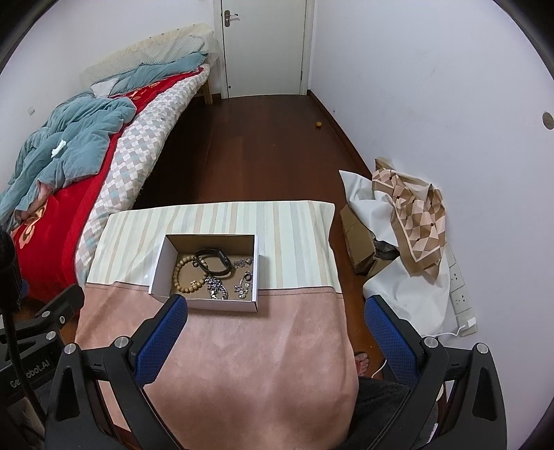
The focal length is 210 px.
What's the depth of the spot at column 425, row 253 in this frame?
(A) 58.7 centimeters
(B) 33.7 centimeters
A

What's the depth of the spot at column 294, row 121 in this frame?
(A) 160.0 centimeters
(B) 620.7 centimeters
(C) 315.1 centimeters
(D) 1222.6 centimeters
A

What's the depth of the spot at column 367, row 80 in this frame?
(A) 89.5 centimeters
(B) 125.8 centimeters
A

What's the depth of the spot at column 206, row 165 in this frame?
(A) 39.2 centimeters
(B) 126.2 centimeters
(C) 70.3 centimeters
B

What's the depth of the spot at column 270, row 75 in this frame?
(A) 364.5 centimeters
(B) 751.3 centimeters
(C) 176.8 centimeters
C

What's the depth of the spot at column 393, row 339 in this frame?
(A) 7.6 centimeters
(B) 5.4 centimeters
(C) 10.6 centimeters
A

